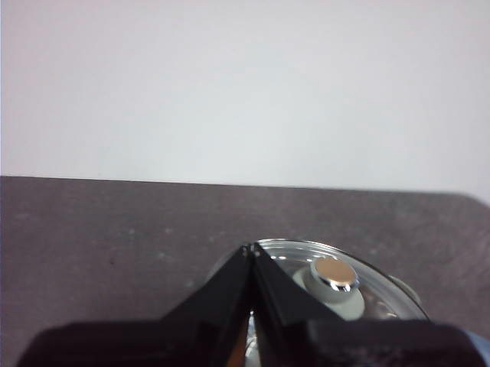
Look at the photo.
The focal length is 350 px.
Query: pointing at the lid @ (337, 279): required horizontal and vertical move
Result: Right 77 millimeters, down 117 millimeters.
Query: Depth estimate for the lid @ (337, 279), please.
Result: 310 millimeters.
